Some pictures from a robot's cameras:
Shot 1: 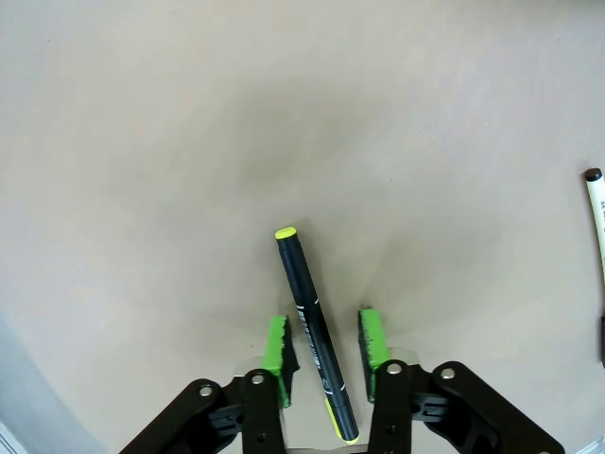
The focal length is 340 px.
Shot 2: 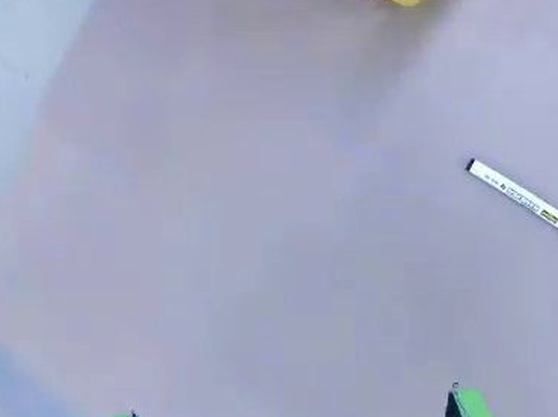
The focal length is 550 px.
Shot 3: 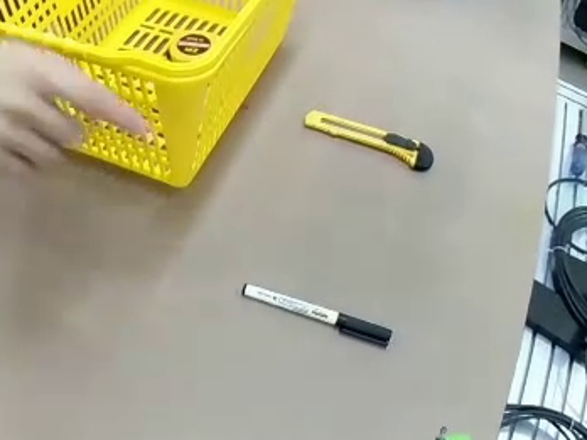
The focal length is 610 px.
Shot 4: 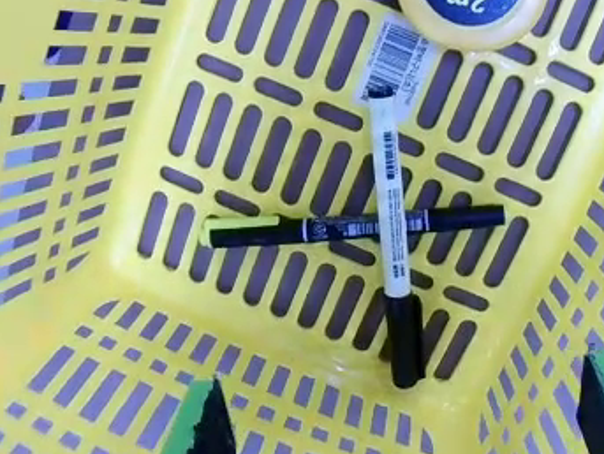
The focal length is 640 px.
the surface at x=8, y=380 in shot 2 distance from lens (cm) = 158
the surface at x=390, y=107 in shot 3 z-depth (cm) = 71
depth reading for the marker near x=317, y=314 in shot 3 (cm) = 53
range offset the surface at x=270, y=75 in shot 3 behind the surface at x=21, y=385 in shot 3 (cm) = 25
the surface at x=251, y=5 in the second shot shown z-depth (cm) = 42
